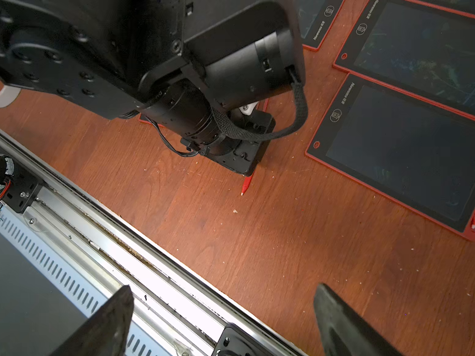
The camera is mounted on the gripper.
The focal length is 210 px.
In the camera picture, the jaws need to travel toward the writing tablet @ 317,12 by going up.
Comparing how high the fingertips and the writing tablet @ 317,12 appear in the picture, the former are lower.
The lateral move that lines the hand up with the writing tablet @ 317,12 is 14.8 cm to the right.
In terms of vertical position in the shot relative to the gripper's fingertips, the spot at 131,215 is further up.
